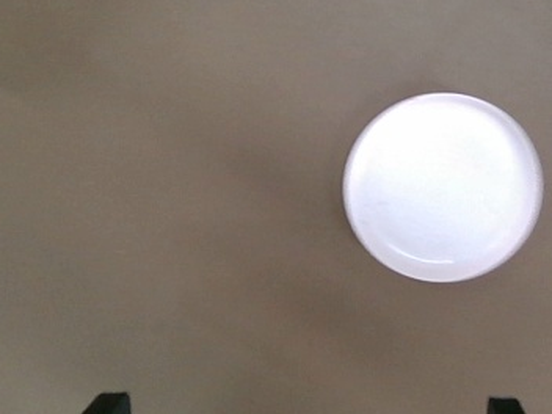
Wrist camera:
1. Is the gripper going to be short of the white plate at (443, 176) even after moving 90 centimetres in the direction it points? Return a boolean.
false
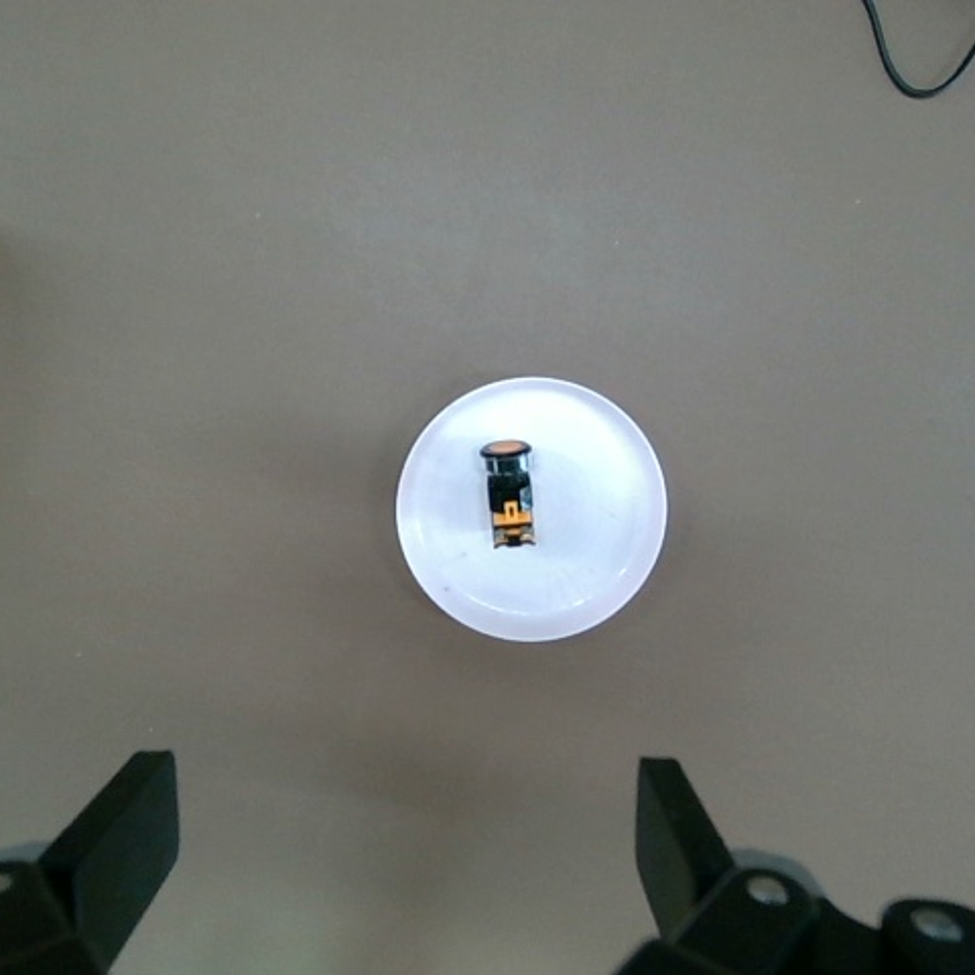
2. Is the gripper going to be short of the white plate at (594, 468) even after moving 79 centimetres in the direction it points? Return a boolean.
false
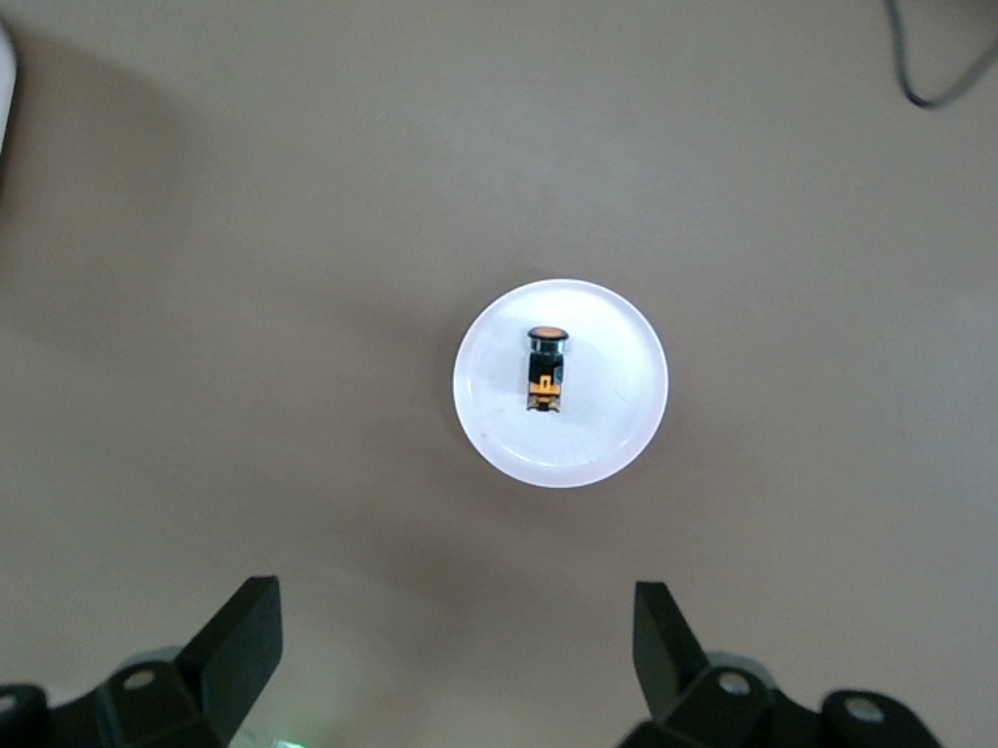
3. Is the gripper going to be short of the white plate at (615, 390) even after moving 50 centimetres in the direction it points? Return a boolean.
false
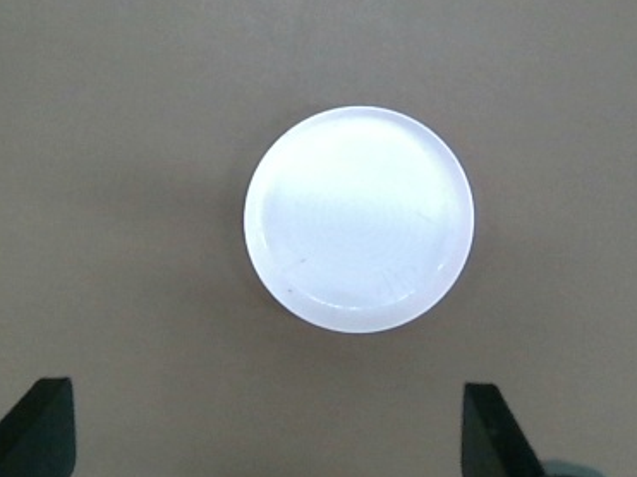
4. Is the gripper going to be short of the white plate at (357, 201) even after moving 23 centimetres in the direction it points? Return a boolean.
true
